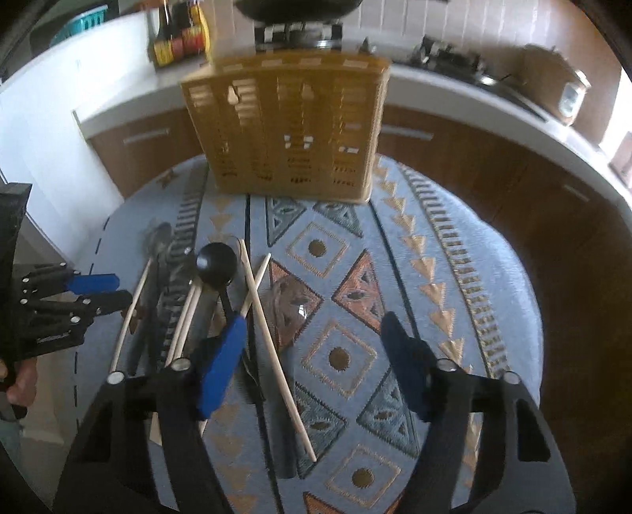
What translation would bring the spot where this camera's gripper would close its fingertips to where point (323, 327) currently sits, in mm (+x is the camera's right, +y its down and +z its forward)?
(6, 19, 58)

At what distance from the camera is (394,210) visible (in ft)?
0.817

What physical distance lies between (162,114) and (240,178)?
0.277m

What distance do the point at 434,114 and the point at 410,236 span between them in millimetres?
217

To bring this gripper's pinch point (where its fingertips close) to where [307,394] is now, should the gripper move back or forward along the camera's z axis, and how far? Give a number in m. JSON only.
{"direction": "forward", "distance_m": 0.031}

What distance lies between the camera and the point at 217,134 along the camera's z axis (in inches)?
7.99

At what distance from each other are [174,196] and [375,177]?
25.8 centimetres

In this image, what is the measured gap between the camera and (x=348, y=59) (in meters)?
0.172

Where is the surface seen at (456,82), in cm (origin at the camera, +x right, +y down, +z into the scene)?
(23.6, -29.2, 27.6)

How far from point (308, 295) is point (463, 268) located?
156 millimetres

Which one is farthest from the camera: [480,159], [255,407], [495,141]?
[480,159]

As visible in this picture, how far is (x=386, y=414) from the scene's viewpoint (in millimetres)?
149

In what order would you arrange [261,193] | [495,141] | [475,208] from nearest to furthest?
[261,193]
[495,141]
[475,208]

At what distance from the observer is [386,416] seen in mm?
148

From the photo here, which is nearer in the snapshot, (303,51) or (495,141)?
(303,51)

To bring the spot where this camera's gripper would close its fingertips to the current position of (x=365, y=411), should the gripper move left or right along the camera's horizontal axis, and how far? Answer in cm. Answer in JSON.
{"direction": "right", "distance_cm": 3.6}

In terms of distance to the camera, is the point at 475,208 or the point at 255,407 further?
the point at 475,208

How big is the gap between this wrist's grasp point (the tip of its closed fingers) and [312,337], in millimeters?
60

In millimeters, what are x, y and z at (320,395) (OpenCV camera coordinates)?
(4, 102, 160)

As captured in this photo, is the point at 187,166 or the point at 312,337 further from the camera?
the point at 187,166

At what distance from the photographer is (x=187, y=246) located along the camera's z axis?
0.233 meters

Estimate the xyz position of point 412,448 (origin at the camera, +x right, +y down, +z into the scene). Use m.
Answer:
(0.074, 0.145, 0.132)

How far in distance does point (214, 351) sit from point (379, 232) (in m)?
0.193

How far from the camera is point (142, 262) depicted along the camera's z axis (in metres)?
0.223

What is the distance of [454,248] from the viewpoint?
223 millimetres

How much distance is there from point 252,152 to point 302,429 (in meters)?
0.244

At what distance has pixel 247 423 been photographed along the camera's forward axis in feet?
0.483
